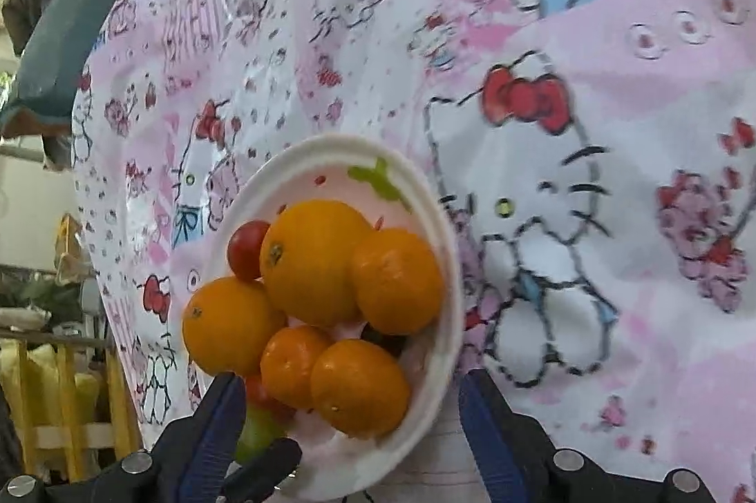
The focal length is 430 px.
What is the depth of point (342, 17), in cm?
24.0
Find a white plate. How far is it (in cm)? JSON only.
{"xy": [340, 464], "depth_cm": 19.4}
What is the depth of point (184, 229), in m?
0.33
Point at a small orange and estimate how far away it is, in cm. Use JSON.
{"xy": [359, 389], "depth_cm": 16.9}
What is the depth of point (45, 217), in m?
2.02
